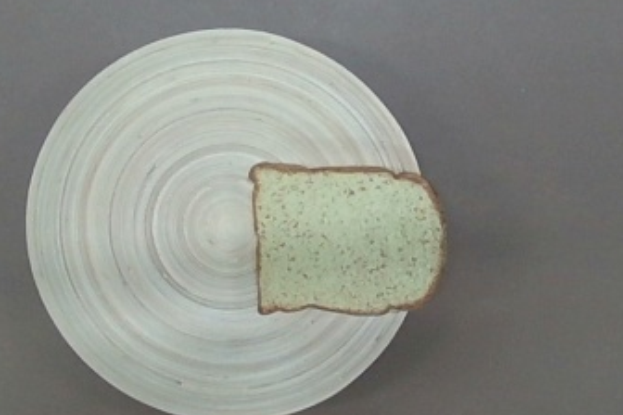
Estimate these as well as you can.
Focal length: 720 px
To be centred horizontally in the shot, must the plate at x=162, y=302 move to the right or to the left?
right
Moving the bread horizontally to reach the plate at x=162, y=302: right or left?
left
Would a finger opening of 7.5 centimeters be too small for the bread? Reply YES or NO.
YES
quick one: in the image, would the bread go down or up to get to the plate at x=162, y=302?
down
